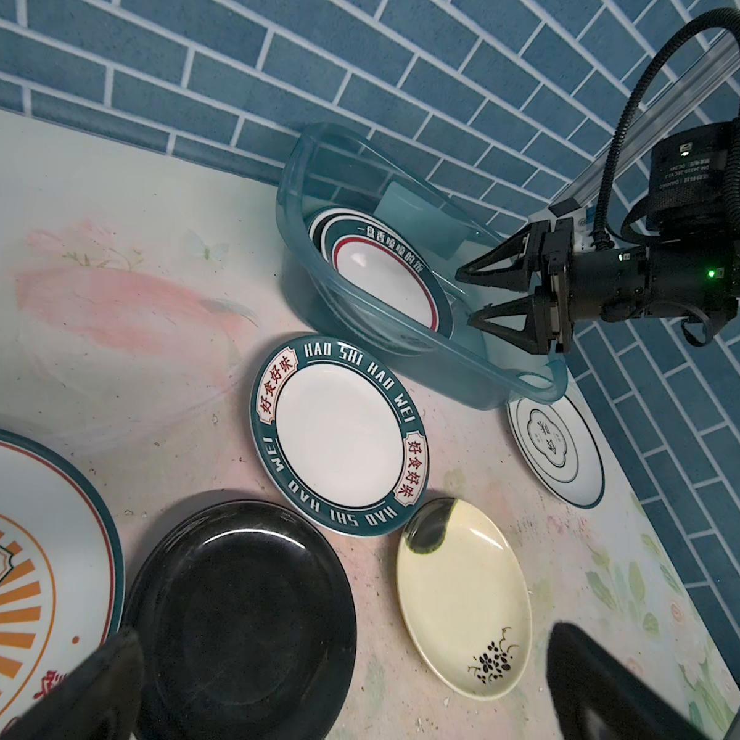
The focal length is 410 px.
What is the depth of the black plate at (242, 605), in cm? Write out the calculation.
True size: about 14.6 cm
Edge pixels: (126, 620), (355, 620)
Size in the image = 355 - 126 = 229 px
Depth = focal length * true size / size in the image = 410 * 14.6 / 229 = 26.1 cm
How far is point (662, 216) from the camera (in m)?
0.305
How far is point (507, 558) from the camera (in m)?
0.405
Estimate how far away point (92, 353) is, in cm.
30.1
